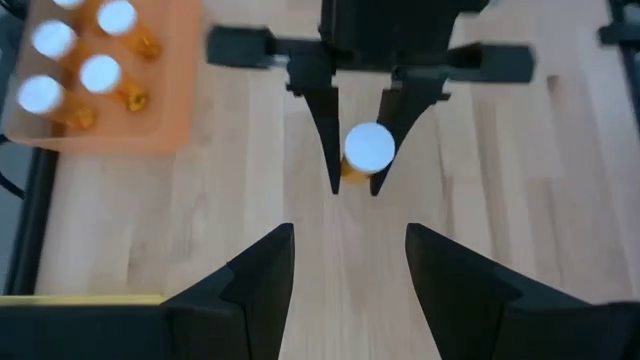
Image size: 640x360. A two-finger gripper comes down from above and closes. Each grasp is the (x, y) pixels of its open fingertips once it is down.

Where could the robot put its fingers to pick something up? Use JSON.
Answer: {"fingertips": [[98, 107], [135, 66]]}

